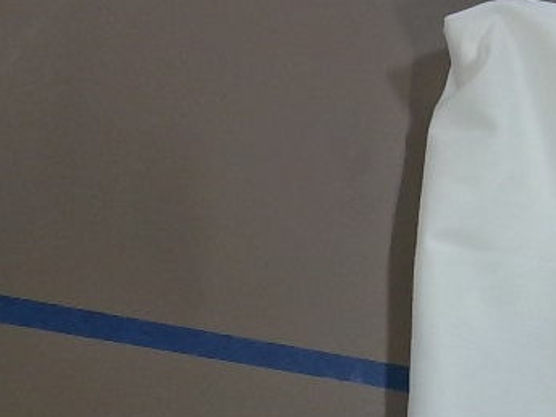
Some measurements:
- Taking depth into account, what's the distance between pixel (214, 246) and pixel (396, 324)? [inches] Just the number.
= 3.2
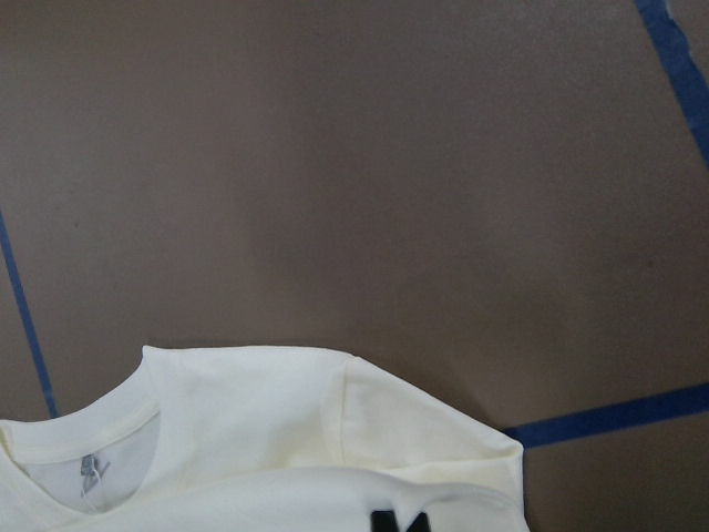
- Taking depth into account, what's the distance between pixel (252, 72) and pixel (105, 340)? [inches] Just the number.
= 7.4
